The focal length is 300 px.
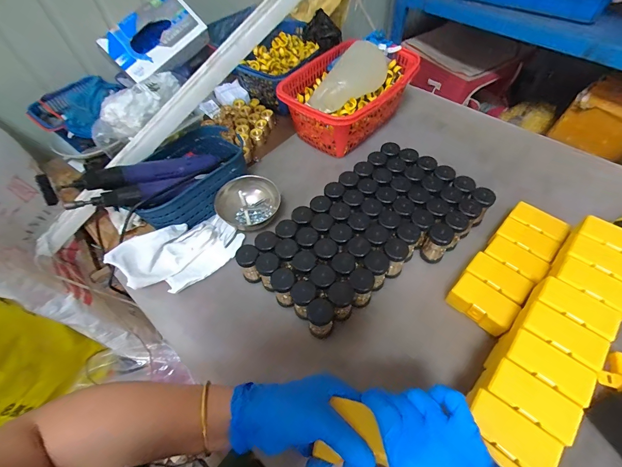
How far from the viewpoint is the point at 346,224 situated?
18.56 inches

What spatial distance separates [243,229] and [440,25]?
1389 mm

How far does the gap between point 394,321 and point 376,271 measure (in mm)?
86

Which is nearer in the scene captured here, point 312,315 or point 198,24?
point 312,315

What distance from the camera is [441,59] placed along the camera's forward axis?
1329mm

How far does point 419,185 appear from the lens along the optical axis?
505 millimetres

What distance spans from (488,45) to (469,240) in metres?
1.171

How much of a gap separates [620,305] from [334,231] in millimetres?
357

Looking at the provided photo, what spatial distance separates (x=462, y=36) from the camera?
4.221 ft

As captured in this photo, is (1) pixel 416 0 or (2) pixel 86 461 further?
(1) pixel 416 0

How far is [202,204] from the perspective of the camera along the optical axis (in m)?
0.542

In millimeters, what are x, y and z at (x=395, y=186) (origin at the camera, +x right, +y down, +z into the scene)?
(141, -79, 511)

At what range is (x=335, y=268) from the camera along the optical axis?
43.4 cm

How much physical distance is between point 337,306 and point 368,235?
0.121m

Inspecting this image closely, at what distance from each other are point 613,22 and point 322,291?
1.410 meters

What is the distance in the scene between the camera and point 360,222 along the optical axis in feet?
1.551

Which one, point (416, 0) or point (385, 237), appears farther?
point (416, 0)

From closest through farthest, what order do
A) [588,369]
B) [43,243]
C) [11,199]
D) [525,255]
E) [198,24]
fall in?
[588,369] → [525,255] → [43,243] → [11,199] → [198,24]

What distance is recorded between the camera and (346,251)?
0.447 meters

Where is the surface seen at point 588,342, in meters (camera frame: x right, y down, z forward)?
(0.308, 0.121, 0.338)

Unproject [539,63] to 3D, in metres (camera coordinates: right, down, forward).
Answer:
(0.990, -0.736, 1.318)

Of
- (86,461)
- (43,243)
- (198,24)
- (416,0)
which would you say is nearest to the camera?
(86,461)

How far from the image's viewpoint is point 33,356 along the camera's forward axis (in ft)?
2.061
